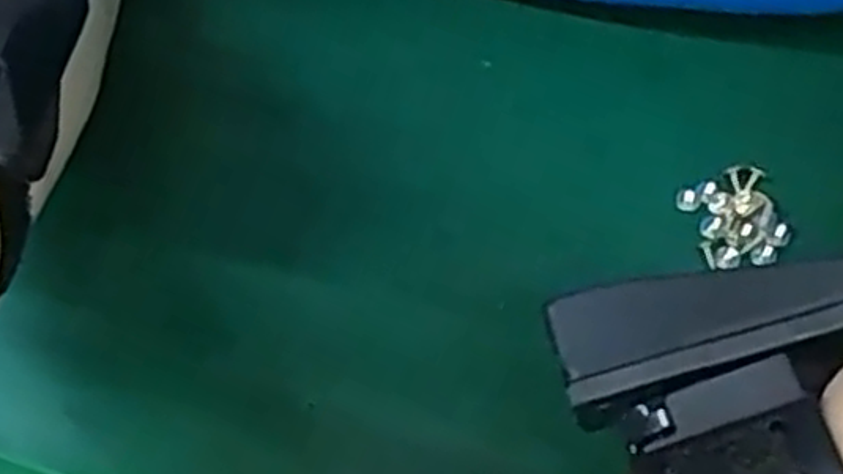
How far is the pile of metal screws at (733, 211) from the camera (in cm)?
29.8
